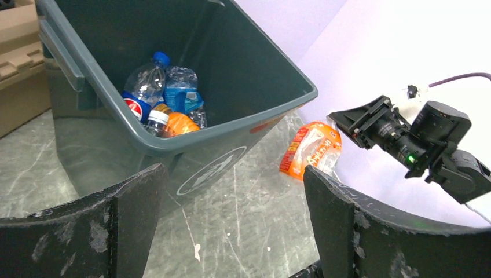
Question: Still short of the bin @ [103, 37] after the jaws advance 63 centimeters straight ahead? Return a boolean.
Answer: False

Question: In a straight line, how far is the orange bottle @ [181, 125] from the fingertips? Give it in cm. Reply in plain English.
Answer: Straight-line range from the fingertips to the orange bottle @ [181, 125]: 32.7 centimeters.

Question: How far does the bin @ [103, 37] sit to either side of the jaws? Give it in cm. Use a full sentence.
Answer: To line the gripper up with the bin @ [103, 37], it needs to move 20.5 centimeters left.

